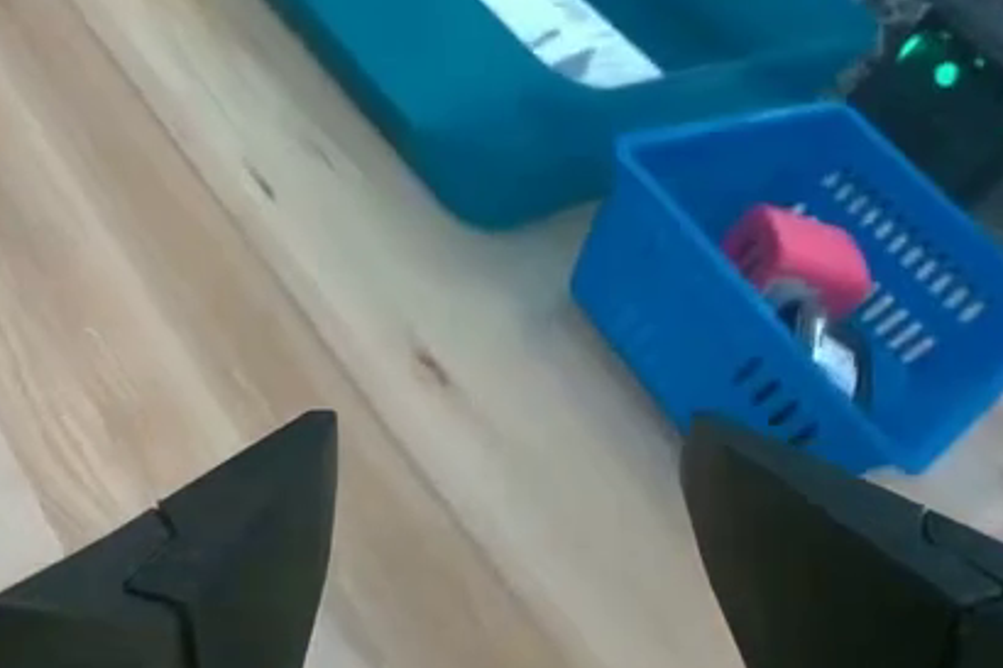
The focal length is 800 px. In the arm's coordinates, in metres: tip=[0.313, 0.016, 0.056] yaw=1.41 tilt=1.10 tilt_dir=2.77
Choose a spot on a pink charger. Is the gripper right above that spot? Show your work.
Pink charger: pixel (796, 258)
Going straight down, the gripper lands at: (337, 621)
Gap right in the picture ≈ 0.143 m
Gap up in the picture ≈ 0.132 m
Picture right, in the arm's axes = (cos(yaw), sin(yaw)) = (cos(1.41), sin(1.41)) = (0.160, 0.987)
Picture up, in the arm's axes = (-sin(yaw), cos(yaw)) = (-0.987, 0.160)
Move = gap right · picture right + gap up · picture up = 0.143 · (0.160, 0.987) + 0.132 · (-0.987, 0.160) = (-0.107, 0.162) m
Goal = tip + move = (0.313, 0.016) + (-0.107, 0.162) = (0.206, 0.178) m
Distance to move = √((-0.107)² + 0.162²) = 0.194 m
Lined up (within 0.02 m)? 0.194 ≥ 0.02, so no
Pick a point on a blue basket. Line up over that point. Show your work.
Blue basket: pixel (960, 321)
Going straight down, the gripper lands at: (337, 621)
Gap right in the picture ≈ 0.220 m
Gap up in the picture ≈ 0.129 m
Picture right, in the arm's axes = (cos(yaw), sin(yaw)) = (cos(1.41), sin(1.41)) = (0.160, 0.987)
Picture up, in the arm's axes = (-sin(yaw), cos(yaw)) = (-0.987, 0.160)
Move = gap right · picture right + gap up · picture up = 0.220 · (0.160, 0.987) + 0.129 · (-0.987, 0.160) = (-0.092, 0.238) m
Goal = tip + move = (0.313, 0.016) + (-0.092, 0.238) = (0.221, 0.254) m
Distance to move = √((-0.092)² + 0.238²) = 0.255 m
Lined up already (within 0.02 m)? 0.255 ≥ 0.02, so no
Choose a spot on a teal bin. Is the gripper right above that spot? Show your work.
Teal bin: pixel (747, 28)
Going straight down, the gripper lands at: (337, 621)
Gap right in the picture ≈ 0.186 m
Gap up in the picture ≈ 0.320 m
Picture right, in the arm's axes = (cos(yaw), sin(yaw)) = (cos(1.41), sin(1.41)) = (0.160, 0.987)
Picture up, in the arm's axes = (-sin(yaw), cos(yaw)) = (-0.987, 0.160)
Move = gap right · picture right + gap up · picture up = 0.186 · (0.160, 0.987) + 0.320 · (-0.987, 0.160) = (-0.286, 0.235) m
Goal = tip + move = (0.313, 0.016) + (-0.286, 0.235) = (0.027, 0.251) m
Distance to move = √((-0.286)² + 0.235²) = 0.370 m
Lined up (within 0.02 m)? 0.370 ≥ 0.02, so no
